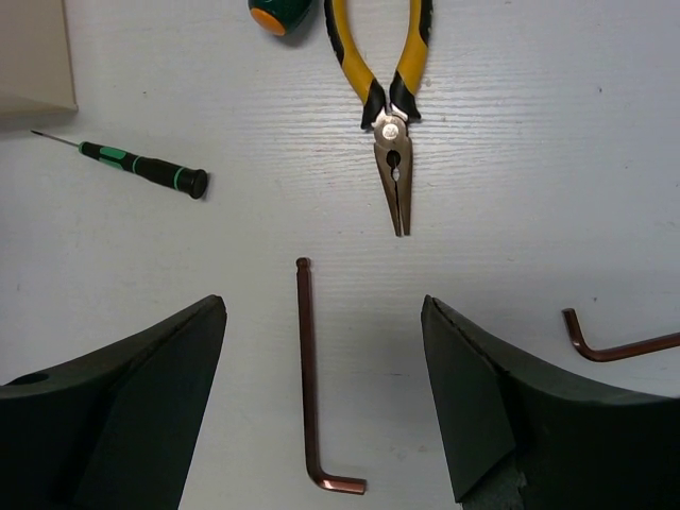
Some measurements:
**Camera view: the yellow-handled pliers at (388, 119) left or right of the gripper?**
Right.

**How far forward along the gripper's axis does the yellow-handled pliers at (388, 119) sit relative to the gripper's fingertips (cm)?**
About 13.2 centimeters, forward only.

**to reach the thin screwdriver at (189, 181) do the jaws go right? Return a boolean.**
false

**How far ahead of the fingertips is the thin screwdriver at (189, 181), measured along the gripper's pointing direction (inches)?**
4.9 inches in the pointing direction.

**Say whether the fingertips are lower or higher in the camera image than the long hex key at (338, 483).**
In the camera image, the fingertips appear higher than the long hex key at (338, 483).

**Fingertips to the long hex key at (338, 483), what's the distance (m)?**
0.188 meters from the fingertips.

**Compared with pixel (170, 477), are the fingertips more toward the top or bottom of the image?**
The fingertips are nearer the top of the image than pixel (170, 477).

